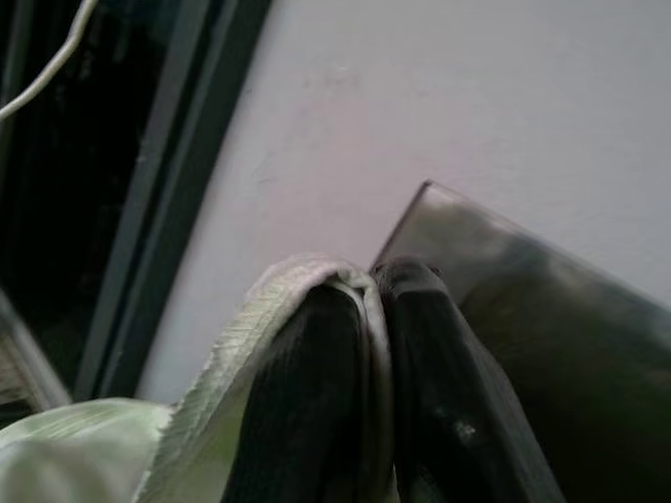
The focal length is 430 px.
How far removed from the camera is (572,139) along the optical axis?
0.303 m

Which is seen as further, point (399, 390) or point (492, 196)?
point (492, 196)

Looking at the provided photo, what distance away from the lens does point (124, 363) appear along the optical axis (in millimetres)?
651

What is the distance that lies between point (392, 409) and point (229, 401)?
26mm

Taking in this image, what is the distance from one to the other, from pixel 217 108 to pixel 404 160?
0.848 ft

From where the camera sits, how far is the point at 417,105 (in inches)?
14.67

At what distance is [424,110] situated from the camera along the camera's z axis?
369mm

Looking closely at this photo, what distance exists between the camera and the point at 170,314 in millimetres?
599

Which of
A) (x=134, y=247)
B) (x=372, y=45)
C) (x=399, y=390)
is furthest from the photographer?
(x=134, y=247)

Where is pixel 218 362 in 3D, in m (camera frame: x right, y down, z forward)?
(-0.019, 0.019, 0.070)

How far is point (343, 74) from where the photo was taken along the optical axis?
0.420 m

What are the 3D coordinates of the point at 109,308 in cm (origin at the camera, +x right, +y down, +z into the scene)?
(-32.2, 9.3, 60.8)

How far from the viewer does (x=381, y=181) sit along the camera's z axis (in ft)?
1.300

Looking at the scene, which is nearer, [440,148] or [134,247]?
[440,148]

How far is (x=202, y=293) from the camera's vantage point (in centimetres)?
55.6

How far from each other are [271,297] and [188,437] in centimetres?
2.6

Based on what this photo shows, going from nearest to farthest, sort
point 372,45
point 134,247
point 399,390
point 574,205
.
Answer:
point 399,390
point 574,205
point 372,45
point 134,247

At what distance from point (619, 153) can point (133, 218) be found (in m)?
0.527

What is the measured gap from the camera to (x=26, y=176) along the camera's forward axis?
111.4 centimetres

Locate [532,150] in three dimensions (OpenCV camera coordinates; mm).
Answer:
(147, -70, 319)

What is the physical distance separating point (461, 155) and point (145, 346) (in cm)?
53.3

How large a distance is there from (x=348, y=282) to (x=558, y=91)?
301 mm

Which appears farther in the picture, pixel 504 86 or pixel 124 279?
pixel 124 279
